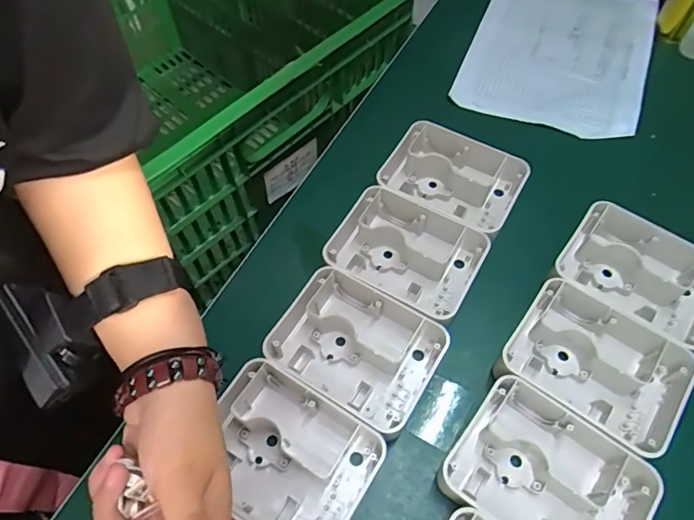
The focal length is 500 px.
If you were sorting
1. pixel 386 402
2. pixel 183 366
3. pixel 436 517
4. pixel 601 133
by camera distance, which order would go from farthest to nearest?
pixel 601 133 → pixel 386 402 → pixel 436 517 → pixel 183 366

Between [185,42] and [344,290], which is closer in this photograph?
[344,290]

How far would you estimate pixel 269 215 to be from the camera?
2.147ft

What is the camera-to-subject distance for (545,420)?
1.277ft

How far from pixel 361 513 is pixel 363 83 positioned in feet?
1.635

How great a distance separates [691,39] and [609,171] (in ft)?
0.575

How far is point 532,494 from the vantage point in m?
0.368

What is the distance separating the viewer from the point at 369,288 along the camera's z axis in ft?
1.398

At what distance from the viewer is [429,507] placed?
0.375 meters

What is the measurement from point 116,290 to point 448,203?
0.330m

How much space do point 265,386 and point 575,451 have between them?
24.9 cm

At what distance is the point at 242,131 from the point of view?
52.1cm

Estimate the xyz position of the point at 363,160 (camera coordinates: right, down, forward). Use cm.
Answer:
(2.2, -13.4, 67.6)

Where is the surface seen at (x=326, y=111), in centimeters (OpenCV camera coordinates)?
(-2.5, -17.9, 60.2)

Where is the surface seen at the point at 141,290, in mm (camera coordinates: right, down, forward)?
(-116, 18, 284)

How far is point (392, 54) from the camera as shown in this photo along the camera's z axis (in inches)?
25.22

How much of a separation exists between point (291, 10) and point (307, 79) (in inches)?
12.78

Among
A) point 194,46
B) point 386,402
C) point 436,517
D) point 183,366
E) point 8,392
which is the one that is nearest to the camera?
point 183,366

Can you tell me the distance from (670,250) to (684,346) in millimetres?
93

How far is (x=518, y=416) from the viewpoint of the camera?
0.398 metres

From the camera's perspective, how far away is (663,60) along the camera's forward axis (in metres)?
0.616

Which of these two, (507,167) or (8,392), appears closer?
(8,392)

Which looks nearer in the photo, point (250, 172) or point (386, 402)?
point (386, 402)
